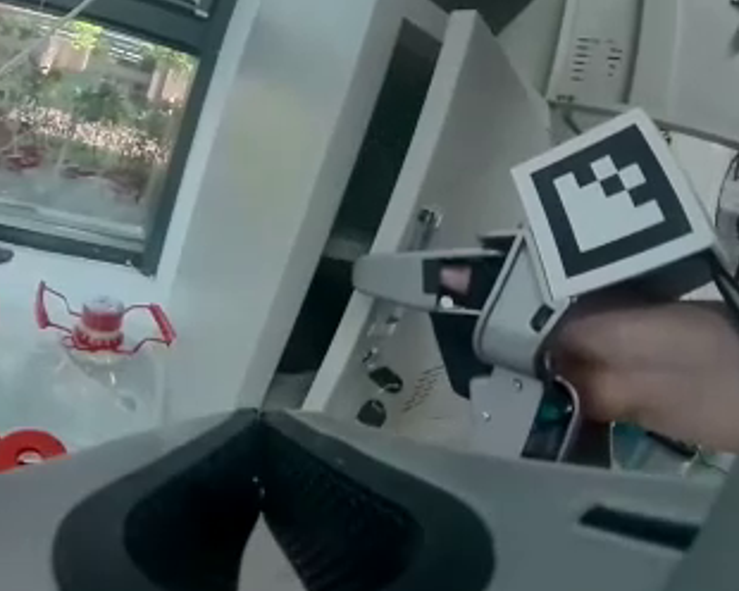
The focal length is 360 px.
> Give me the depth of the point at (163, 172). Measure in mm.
794 millimetres
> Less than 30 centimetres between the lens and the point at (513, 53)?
No
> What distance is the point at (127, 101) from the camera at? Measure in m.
0.66 metres
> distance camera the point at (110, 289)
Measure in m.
0.67 metres
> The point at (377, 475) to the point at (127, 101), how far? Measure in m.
0.97 metres
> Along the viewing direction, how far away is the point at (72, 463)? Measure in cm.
6 centimetres
